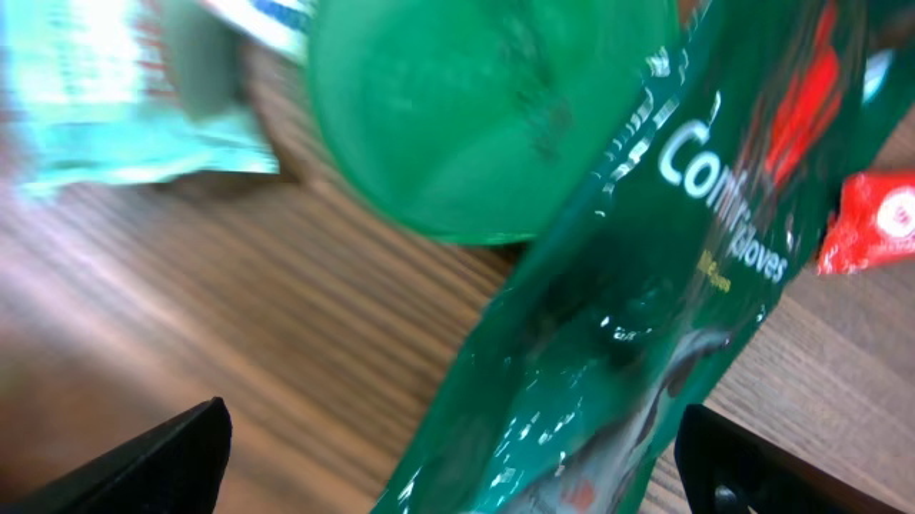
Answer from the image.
Measure how far the packet at pixel (122, 70) is from the gripper's fingertips. Tell me briefly.
Distance from the claw tips to the packet at pixel (122, 70) is estimated at 131mm.
